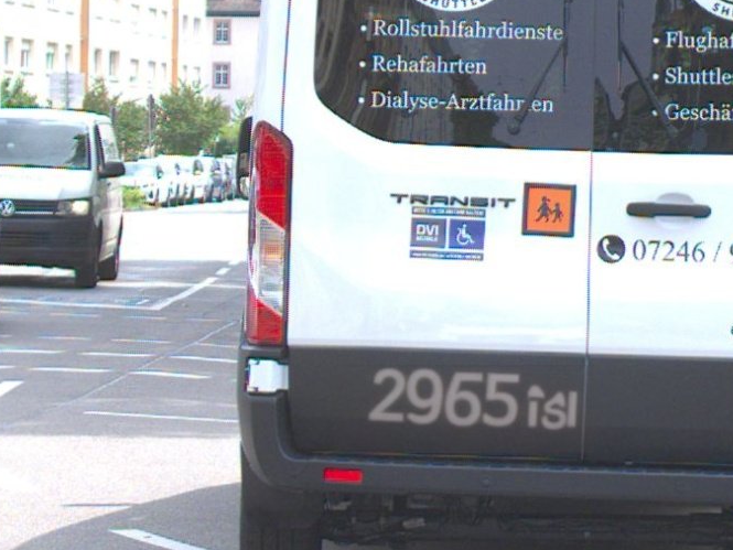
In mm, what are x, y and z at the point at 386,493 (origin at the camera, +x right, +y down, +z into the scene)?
(54, 577, 10104)

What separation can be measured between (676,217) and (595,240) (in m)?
0.23

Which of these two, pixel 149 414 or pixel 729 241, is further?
pixel 149 414

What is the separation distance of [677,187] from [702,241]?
16cm

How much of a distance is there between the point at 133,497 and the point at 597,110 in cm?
557

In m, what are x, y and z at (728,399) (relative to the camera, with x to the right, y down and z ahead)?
(0.97, 0.33, 10.17)

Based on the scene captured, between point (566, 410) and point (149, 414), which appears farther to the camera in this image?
point (149, 414)

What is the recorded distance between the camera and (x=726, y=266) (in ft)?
33.6

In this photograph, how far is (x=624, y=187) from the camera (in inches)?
403

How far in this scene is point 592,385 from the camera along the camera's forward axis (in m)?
10.2

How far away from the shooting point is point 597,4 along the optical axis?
33.4 feet

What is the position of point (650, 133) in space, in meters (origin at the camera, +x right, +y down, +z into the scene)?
(0.77, -0.38, 10.20)

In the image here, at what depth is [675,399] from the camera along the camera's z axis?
33.4ft

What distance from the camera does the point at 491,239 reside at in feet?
33.6

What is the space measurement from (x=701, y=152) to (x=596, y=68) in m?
0.37

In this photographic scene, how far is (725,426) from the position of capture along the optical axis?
1024 cm

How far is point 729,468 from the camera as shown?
10228 mm

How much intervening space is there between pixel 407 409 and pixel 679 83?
1154 mm

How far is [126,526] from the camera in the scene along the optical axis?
14185 mm

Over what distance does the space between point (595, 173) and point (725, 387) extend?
67cm
